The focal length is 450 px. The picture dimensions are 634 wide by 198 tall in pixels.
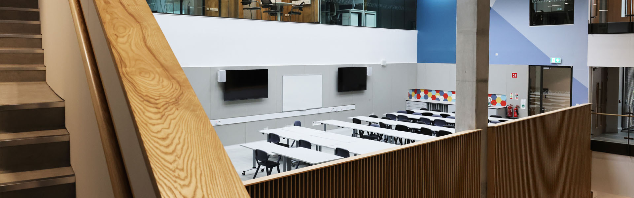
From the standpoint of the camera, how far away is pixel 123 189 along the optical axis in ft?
4.09

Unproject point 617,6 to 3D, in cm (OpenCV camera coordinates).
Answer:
(638, -197, 955)

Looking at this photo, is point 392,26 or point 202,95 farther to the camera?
point 392,26

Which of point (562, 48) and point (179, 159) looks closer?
point (179, 159)

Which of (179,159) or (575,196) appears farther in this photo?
(575,196)

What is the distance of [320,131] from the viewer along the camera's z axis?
9844 mm

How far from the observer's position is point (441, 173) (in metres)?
4.55

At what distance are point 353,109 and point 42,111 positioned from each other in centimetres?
1226

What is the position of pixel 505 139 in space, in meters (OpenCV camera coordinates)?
(2.30, 0.49, 5.50)

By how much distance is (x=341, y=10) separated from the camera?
45.2ft

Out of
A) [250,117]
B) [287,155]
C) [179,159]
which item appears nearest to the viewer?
[179,159]

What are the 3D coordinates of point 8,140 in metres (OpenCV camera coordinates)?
(-1.31, 0.18, 1.91)

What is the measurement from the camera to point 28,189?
184 cm

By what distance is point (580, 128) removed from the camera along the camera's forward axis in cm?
753

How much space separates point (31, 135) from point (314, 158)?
5.17m

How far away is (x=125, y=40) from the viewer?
4.25 ft

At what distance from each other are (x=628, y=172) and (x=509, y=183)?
608 centimetres

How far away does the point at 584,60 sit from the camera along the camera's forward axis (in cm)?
1247

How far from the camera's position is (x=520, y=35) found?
13.9 metres

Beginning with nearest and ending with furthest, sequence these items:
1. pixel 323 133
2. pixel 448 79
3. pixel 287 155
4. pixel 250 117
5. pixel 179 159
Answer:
pixel 179 159 → pixel 287 155 → pixel 323 133 → pixel 250 117 → pixel 448 79

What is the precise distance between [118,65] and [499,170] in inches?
203

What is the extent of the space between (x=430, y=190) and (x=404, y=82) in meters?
11.8

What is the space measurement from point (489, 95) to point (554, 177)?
815 centimetres
